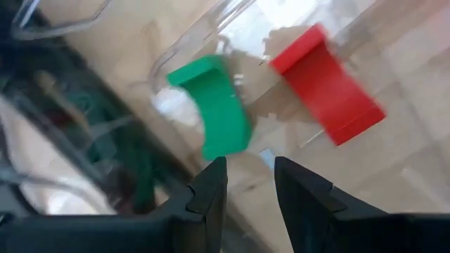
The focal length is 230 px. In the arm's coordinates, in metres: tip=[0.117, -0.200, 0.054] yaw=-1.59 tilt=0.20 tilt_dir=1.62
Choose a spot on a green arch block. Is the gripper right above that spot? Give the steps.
Green arch block: pixel (217, 113)
Spot straight below the gripper: (258, 124)
Error right in the image: about -0.026 m
Error up in the image: about 0.012 m
Image right, in the arm's axes = (cos(yaw), sin(yaw)) = (cos(-1.59), sin(-1.59)) = (-0.019, -1.000)
Image up, in the arm's axes = (-sin(yaw), cos(yaw)) = (1.000, -0.019)
Move = error right * image right + error up * image up = -0.026 * (-0.019, -1.000) + 0.012 * (1.000, -0.019) = (0.012, 0.026) m
Target = tip + move = (0.117, -0.200) + (0.012, 0.026) = (0.129, -0.174) m
Distance to move = sqrt(0.012^2 + 0.026^2) = 0.029 m
Lined up (within 0.02 m)? 0.029 >= 0.02, so no
